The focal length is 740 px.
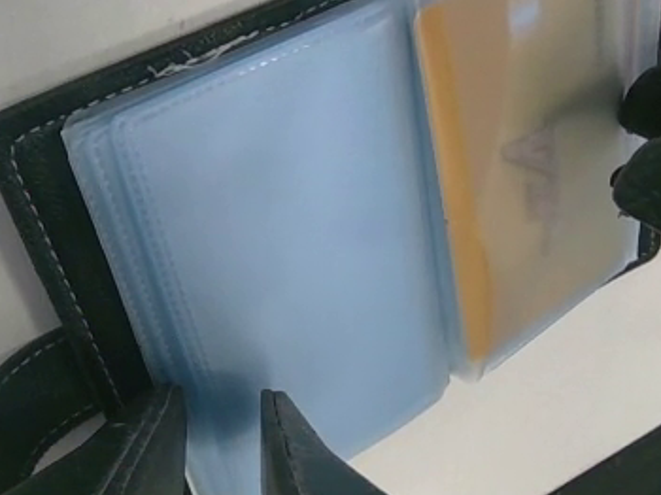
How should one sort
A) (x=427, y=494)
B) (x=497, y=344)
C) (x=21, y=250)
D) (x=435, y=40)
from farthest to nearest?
(x=427, y=494)
(x=497, y=344)
(x=435, y=40)
(x=21, y=250)

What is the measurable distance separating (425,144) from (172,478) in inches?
3.23

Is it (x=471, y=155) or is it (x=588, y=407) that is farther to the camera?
(x=588, y=407)

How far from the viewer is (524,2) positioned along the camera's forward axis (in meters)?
0.154

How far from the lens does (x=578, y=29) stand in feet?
0.544

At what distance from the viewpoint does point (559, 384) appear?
0.238 meters

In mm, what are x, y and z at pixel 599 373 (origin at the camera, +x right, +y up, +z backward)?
(87, -41, -248)

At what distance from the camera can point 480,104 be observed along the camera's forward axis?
156 millimetres

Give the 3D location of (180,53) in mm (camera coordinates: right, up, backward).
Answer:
(-25, 32, -123)

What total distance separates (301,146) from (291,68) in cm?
1.4

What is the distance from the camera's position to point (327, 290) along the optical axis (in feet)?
0.499

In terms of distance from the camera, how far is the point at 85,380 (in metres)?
0.133

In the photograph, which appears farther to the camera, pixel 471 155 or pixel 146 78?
pixel 471 155

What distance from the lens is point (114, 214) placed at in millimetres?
121

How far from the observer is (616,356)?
0.250 m

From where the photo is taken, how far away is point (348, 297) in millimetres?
156

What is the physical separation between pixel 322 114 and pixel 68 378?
0.220 feet

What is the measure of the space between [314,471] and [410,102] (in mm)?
80

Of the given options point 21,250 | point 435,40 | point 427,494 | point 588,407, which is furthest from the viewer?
point 588,407

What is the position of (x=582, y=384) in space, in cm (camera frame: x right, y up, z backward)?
(8.0, -4.4, -24.5)

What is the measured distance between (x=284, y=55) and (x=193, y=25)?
0.053 ft
